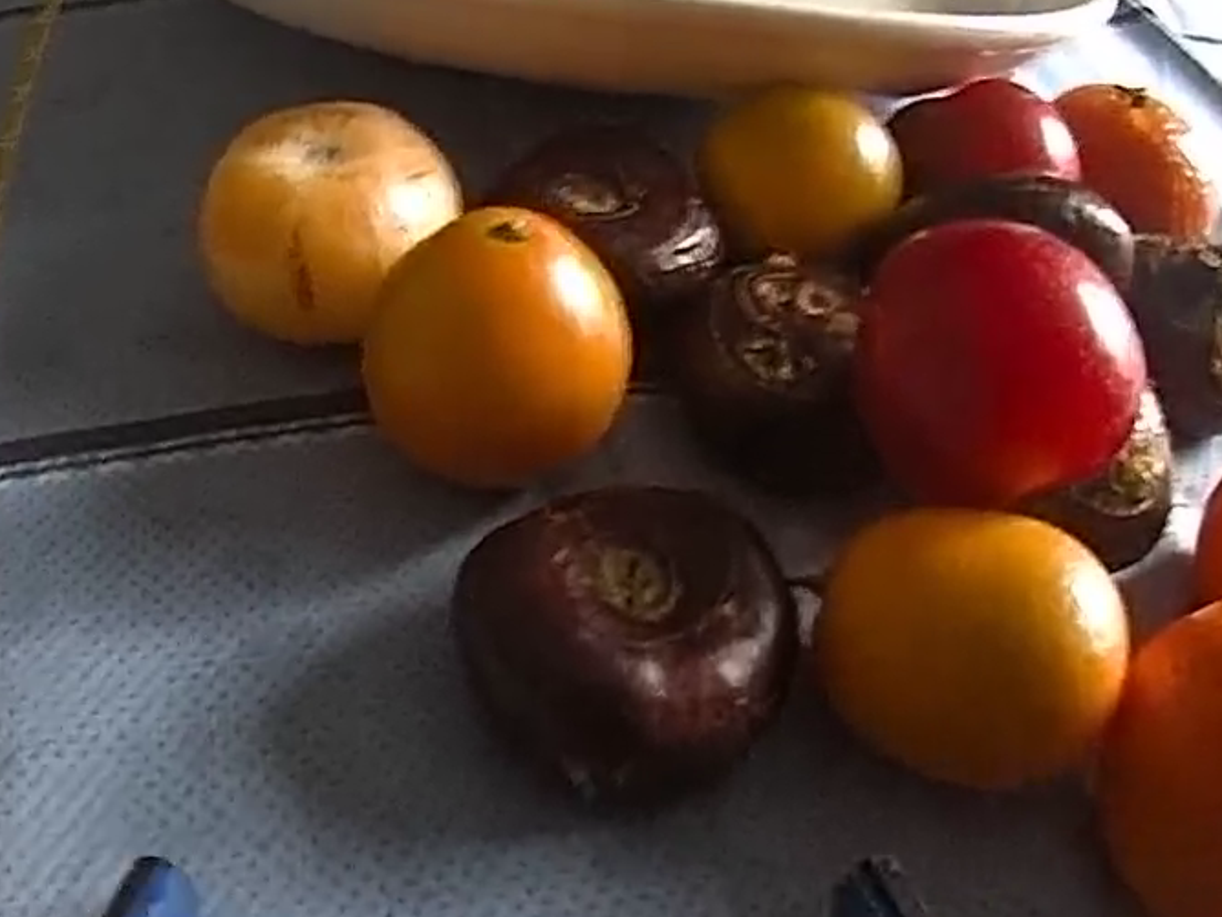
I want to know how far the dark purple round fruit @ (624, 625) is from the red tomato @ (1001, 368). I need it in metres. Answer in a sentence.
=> As the crow flies, the dark purple round fruit @ (624, 625) to the red tomato @ (1001, 368) is 0.056 m.
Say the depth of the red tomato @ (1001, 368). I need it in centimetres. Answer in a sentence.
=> In this image, the depth of the red tomato @ (1001, 368) is roughly 12.6 cm.
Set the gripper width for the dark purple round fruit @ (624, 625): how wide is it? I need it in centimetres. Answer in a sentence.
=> To fit around the dark purple round fruit @ (624, 625), the fingers should spread 4.0 cm.
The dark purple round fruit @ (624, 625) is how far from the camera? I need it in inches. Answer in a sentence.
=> From the lens, the dark purple round fruit @ (624, 625) is about 5.0 in away.
